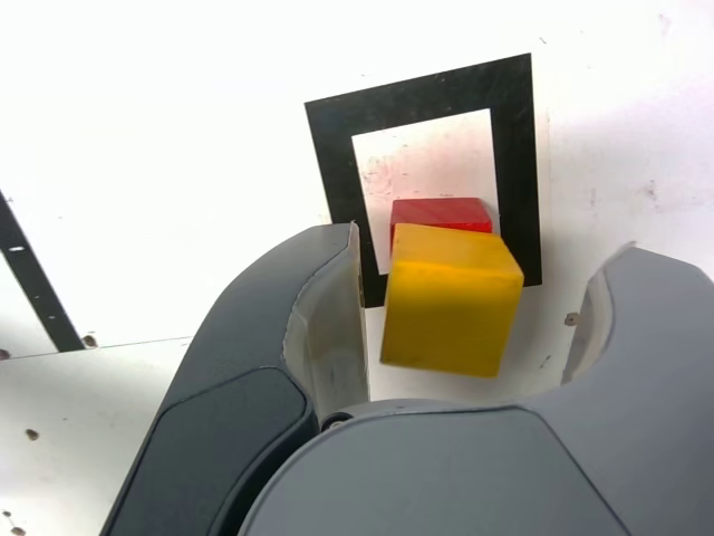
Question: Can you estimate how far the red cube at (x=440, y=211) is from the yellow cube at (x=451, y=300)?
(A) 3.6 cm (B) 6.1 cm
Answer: (B)

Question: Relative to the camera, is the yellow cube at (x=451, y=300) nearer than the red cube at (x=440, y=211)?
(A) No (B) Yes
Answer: (B)

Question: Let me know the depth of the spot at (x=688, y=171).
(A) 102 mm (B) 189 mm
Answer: (B)

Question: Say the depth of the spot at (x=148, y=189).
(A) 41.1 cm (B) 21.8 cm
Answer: (B)

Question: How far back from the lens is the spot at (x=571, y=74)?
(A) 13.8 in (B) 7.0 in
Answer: (B)

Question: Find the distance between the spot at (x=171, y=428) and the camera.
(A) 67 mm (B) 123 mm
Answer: (A)

